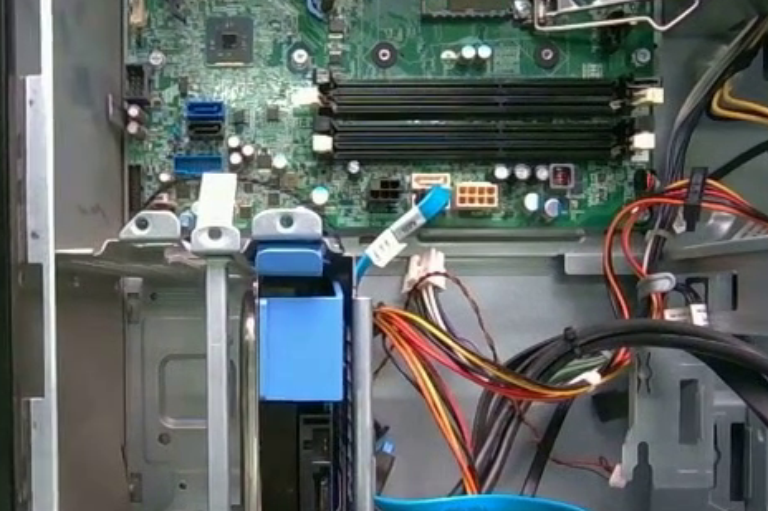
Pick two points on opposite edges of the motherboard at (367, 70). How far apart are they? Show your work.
Actual span ≈ 24.5 cm
Edges: (126, 70), (652, 70)
Apparent span = 652 − 126 = 526 px
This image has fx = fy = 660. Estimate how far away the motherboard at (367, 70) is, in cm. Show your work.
Distance from the camera = focal length × actual span ÷ apparent span = 660 × 24.5 ÷ 526 = 30.7 cm
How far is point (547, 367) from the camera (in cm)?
26.8
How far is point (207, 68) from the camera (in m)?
0.304
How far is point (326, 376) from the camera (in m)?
0.166
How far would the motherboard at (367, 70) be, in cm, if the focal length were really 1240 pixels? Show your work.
Distance from the camera = focal length × actual span ÷ apparent span = 1240 × 24.5 ÷ 526 = 57.8 cm
